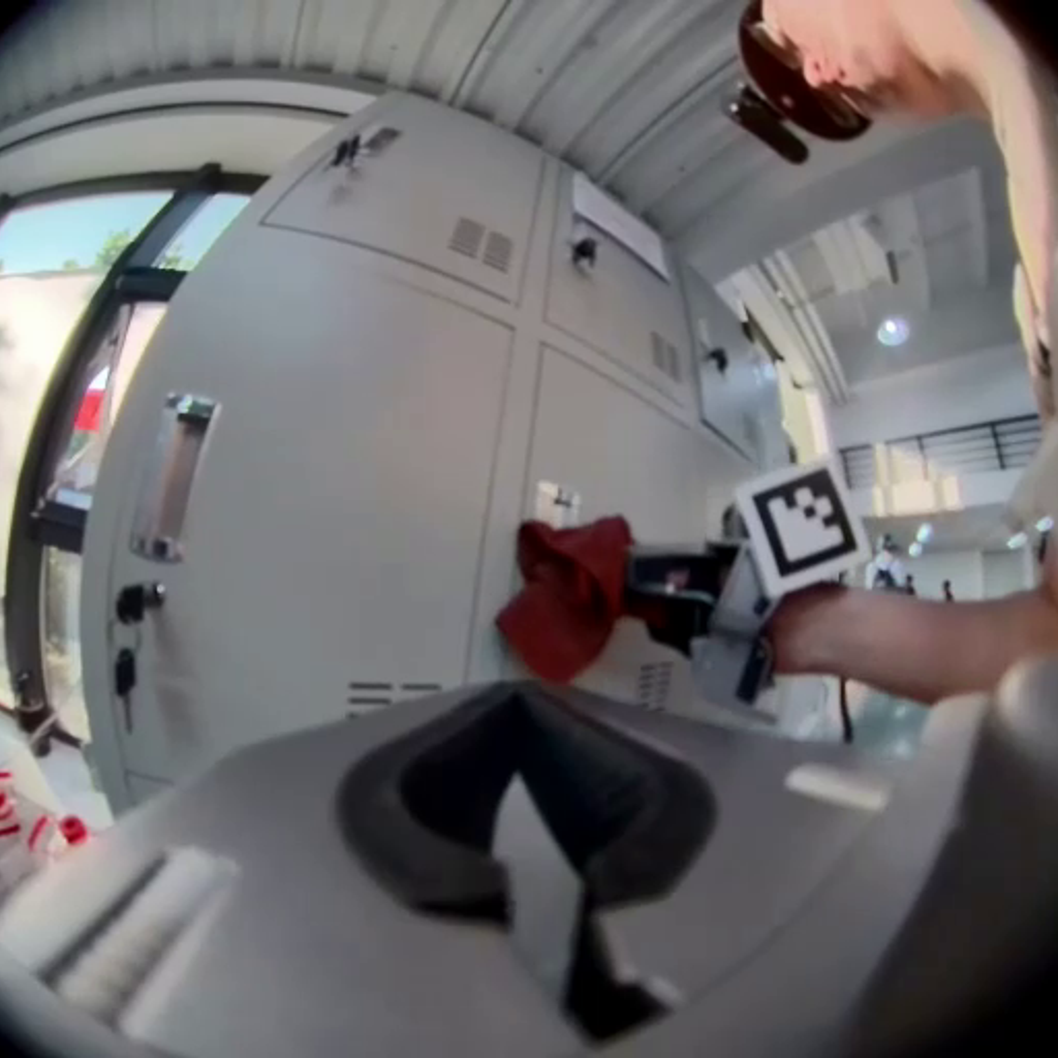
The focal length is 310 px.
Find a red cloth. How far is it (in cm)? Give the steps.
Location: (561, 618)
Edge pixels: (525, 583), (623, 608)
Size in pixels = sqrt((623 - 525)^2 + (608 - 583)^2) = 101 px
True size ≈ 7.5 cm
Distance from the camera = focal length * true size / size in pixels = 310 * 7.5 / 101 = 23.0 cm
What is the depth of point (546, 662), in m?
0.23
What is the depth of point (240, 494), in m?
0.16
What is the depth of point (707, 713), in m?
0.39
